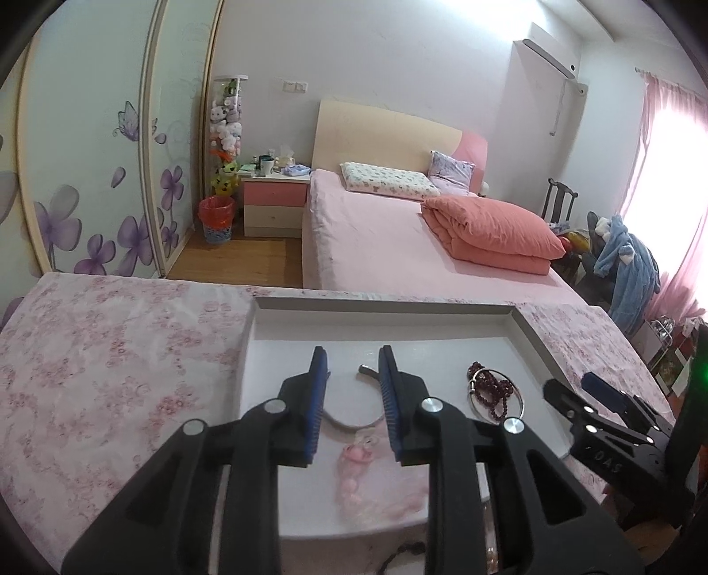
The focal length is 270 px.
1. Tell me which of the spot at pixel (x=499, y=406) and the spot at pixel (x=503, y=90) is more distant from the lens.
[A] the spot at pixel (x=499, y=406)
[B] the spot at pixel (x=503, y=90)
B
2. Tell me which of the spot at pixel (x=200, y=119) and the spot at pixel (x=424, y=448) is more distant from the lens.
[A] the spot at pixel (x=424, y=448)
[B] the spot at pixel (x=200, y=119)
B
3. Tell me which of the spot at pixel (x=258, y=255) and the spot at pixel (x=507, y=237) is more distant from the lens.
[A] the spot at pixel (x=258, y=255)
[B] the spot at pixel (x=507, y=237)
A
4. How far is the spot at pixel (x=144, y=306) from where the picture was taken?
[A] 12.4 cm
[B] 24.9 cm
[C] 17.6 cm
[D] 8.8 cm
B
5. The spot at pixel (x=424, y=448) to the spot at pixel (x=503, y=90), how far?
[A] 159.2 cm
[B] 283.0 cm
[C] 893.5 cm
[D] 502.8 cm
B
